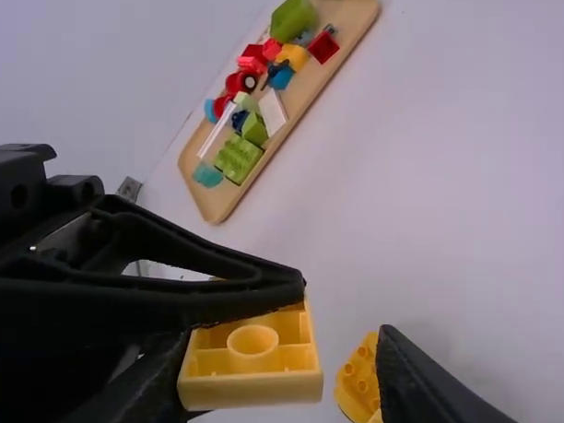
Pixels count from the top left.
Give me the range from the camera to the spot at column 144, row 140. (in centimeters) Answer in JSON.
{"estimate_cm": 79.7}
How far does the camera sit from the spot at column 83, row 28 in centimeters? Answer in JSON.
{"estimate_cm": 65.9}
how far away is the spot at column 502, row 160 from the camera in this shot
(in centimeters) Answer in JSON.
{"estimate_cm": 26.8}
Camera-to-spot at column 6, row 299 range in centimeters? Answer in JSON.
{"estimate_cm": 7.9}
